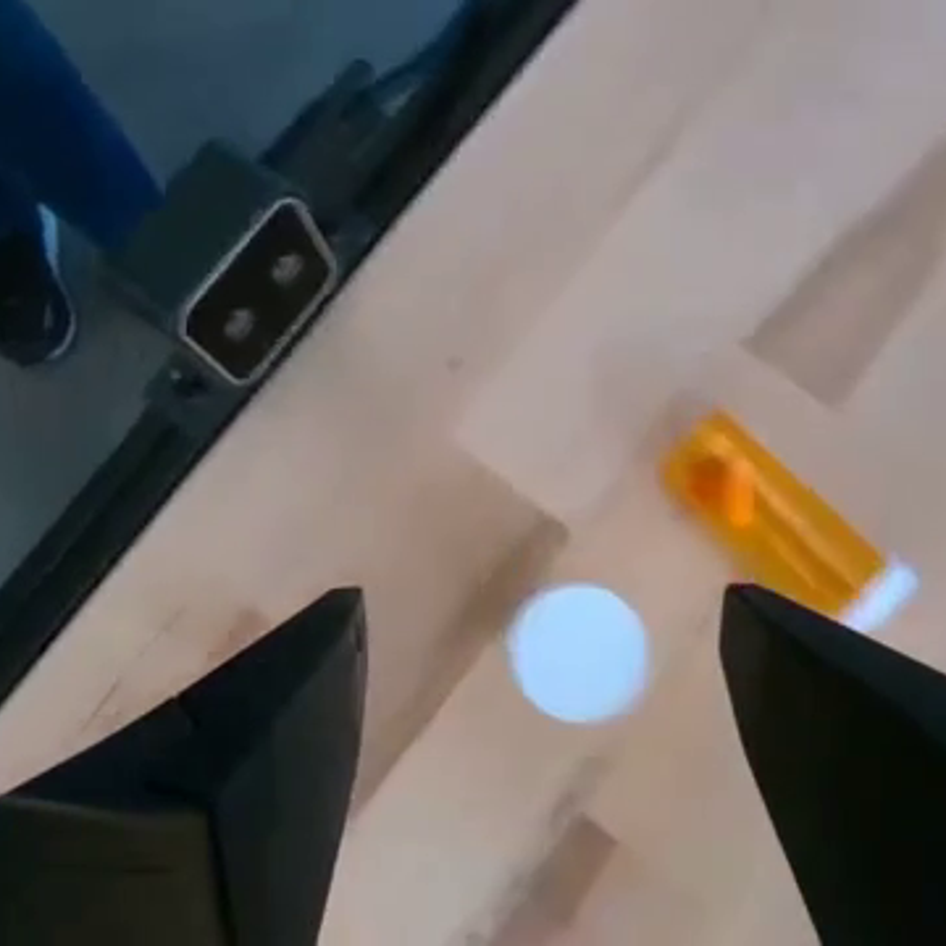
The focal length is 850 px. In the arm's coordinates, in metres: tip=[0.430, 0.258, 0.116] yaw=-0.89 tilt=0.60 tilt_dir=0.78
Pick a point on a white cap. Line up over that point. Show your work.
White cap: at (579, 645)
Where the gripper would land: (551, 638)
Error right in the image ≈ 0.006 m
Error up in the image ≈ -0.001 m
Image right, in the arm's axes = (cos(yaw), sin(yaw)) = (cos(-0.89), sin(-0.89)) = (0.629, -0.777)
Image up, in the arm's axes = (-sin(yaw), cos(yaw)) = (0.777, 0.629)
Move = error right · image right + error up · image up = 0.006 · (0.629, -0.777) + (-0.001) · (0.777, 0.629) = (0.003, -0.005) m
Goal = tip + move = (0.430, 0.258) + (0.003, -0.005) = (0.433, 0.253) m
Distance to move = √(0.003² + (-0.005)²) = 0.006 m
Lined up before moving (within 0.02 m)? 0.006 < 0.02, so yes
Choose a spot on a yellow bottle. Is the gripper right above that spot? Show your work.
Yellow bottle: at (808, 555)
Where the gripper would land: (551, 638)
Error right in the image ≈ 0.064 m
Error up in the image ≈ 0.022 m
Image right, in the arm's axes = (cos(yaw), sin(yaw)) = (cos(-0.89), sin(-0.89)) = (0.629, -0.777)
Image up, in the arm's axes = (-sin(yaw), cos(yaw)) = (0.777, 0.629)
Move = error right · image right + error up · image up = 0.064 · (0.629, -0.777) + 0.022 · (0.777, 0.629) = (0.057, -0.036) m
Goal = tip + move = (0.430, 0.258) + (0.057, -0.036) = (0.487, 0.222) m
Distance to move = √(0.057² + (-0.036)²) = 0.067 m
Lined up (within 0.02 m)? 0.067 ≥ 0.02, so no
